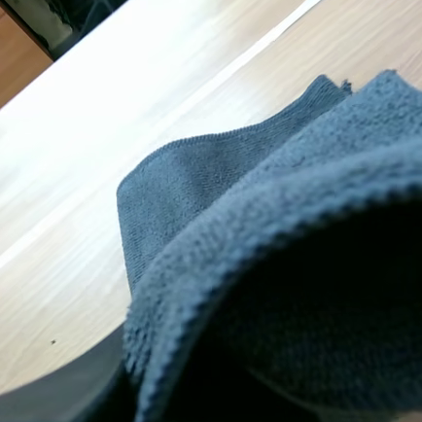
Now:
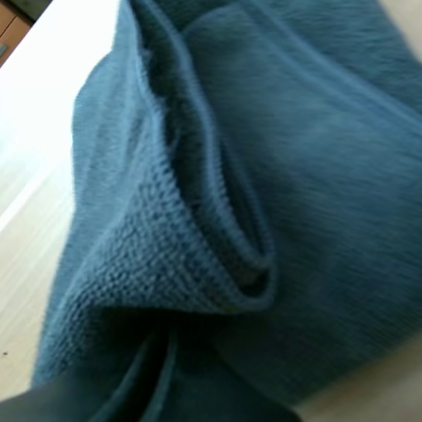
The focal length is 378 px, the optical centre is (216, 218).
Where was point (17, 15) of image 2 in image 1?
[8, 12]
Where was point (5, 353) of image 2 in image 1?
[53, 341]
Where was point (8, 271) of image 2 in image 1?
[53, 270]
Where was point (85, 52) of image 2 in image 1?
[133, 88]
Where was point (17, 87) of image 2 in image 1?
[55, 104]
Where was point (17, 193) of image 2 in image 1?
[61, 201]
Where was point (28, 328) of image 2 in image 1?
[79, 320]
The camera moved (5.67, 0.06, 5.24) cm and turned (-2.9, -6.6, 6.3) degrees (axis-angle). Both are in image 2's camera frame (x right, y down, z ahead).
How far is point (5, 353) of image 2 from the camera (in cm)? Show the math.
In image 1: (53, 341)
Lens distortion: small
Without the rotation = (53, 341) rotated by (2.9, 6.6, -6.3) degrees = (117, 330)
Shift in x = 117 − 5 = 112 px
Pixels from centre = 117 − 216 = -99 px
Depth = (focal length × move right − pixels from centre × move ahead) / shift = (378 × 5.67 − (-99) × 5.24) / 112 = (2143.26 − (-518.76)) / 112 = 2662.02 / 112 = 23.8 cm
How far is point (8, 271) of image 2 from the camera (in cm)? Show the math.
In image 1: (53, 270)
Lens distortion: small
Without the rotation = (53, 270) rotated by (2.9, 6.6, -6.3) degrees = (108, 263)
Shift in x = 108 − 8 = 100 px
Pixels from centre = 108 − 216 = -108 px
Depth = (focal length × move right − pixels from centre × move ahead) / shift = (378 × 5.67 − (-108) × 5.24) / 100 = (2143.26 − (-565.92)) / 100 = 2709.18 / 100 = 27.1 cm
